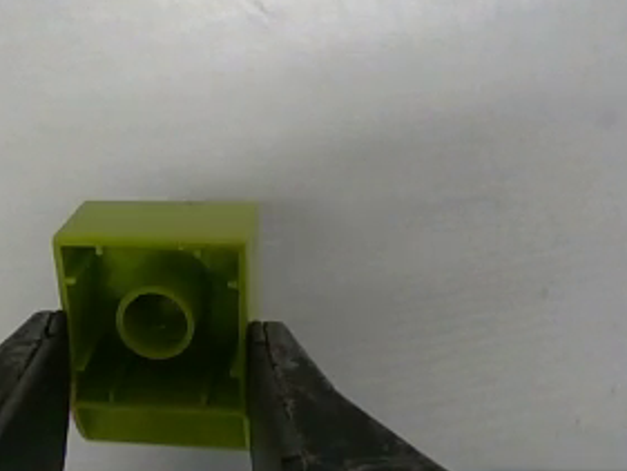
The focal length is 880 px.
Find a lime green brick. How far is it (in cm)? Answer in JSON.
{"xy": [157, 275], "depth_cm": 14.9}
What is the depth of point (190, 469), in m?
0.233
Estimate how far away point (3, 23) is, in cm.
21.3
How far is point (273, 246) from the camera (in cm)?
21.7
